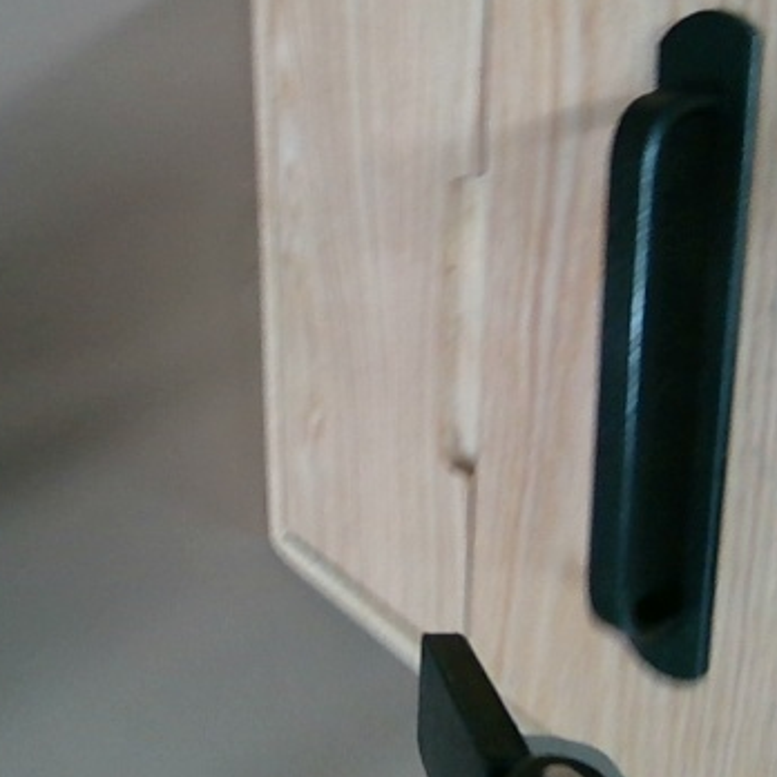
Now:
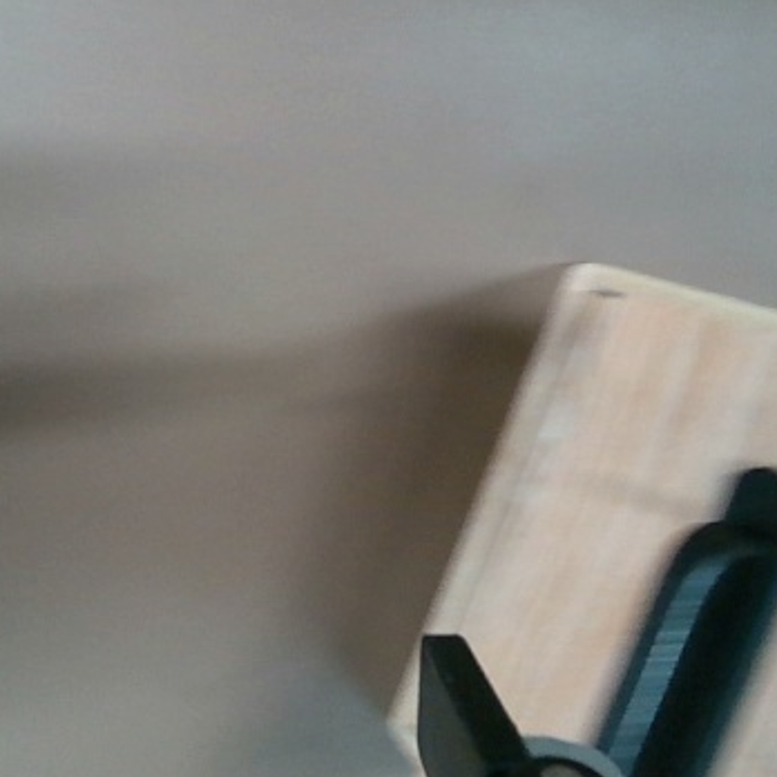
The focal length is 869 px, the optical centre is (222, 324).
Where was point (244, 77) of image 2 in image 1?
out of view
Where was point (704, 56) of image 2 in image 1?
out of view
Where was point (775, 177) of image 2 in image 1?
out of view
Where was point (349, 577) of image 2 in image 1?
[178, 395]
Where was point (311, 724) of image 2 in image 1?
[211, 563]
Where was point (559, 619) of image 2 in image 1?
[384, 353]
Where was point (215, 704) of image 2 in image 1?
[78, 581]
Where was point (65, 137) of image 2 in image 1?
out of view
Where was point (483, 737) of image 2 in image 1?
on the gripper
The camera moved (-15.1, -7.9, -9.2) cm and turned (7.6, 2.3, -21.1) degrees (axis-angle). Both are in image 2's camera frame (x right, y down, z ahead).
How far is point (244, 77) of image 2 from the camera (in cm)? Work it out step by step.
Same point in image 1: out of view, so can't triangulate
Depth ≈ 44.7 cm
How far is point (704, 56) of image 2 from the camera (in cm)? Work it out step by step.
Same point in image 1: out of view, so can't triangulate
Depth ≈ 56.2 cm
